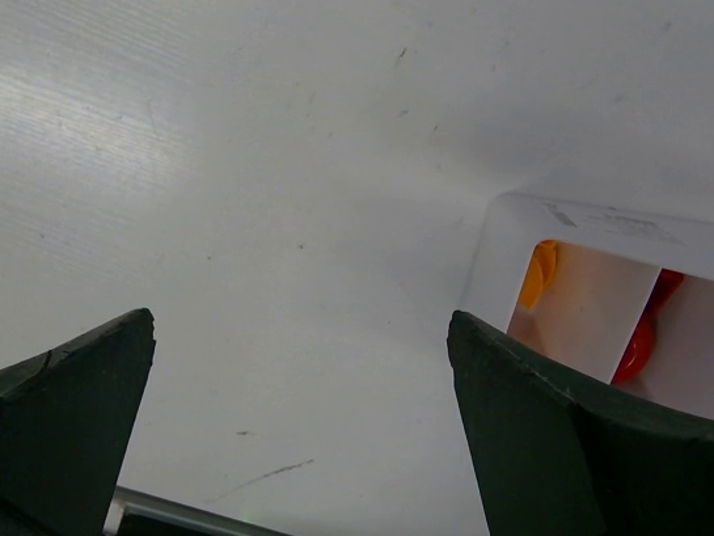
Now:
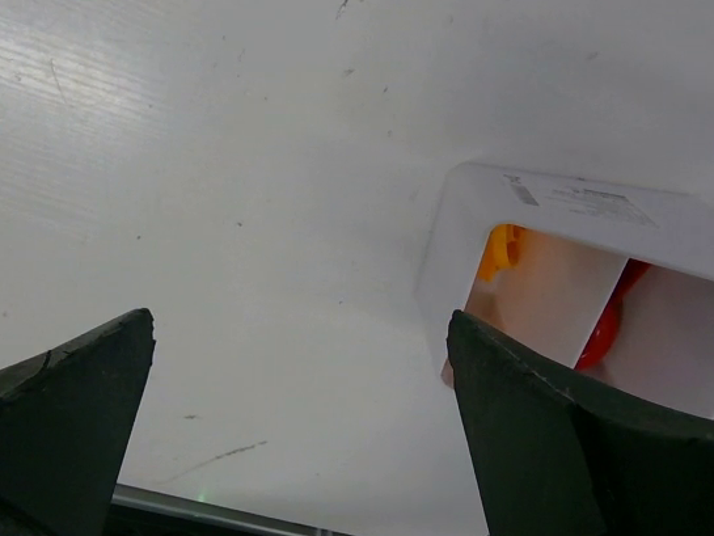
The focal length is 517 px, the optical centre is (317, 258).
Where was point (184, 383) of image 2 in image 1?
[239, 398]
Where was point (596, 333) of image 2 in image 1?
[632, 347]
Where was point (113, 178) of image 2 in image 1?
[191, 204]
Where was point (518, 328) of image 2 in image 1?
[558, 344]
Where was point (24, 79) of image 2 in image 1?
[124, 117]
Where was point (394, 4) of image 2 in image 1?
[444, 55]
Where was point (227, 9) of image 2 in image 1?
[301, 59]
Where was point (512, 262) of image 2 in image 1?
[549, 284]
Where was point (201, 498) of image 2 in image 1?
[246, 519]
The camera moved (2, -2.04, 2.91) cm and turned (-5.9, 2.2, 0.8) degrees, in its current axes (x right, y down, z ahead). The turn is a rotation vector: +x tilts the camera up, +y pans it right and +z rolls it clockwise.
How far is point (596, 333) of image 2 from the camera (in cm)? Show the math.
Match in image 1: (632, 347)
Lens distortion: small
Corrected for the turn = (632, 347) rotated by (5.9, -2.2, -0.8) degrees = (603, 287)
Parallax in y = 287 - 333 = -46 px
Pixels from centre = 287 - 258 = 29 px
Depth = (focal length * move down - pixels from centre * move ahead) / parallax = (517 * (-2.04) - 29 * 2.91) / (-46) = (-1054.68 - 84.39) / (-46) = -1139.07 / (-46) = 24.8 cm
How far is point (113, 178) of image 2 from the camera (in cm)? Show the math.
Match in image 1: (191, 204)
Lens distortion: small
Corrected for the turn = (191, 204) rotated by (5.9, -2.2, -0.8) degrees = (166, 151)
Parallax in x = 166 - 113 = 53 px
Pixels from centre = 166 - 317 = -151 px
Depth = (focal length * move right - pixels from centre * move ahead) / parallax = (517 * 2 - (-151) * 2.91) / 53 = (1034 - (-439.41)) / 53 = 1473.41 / 53 = 27.8 cm
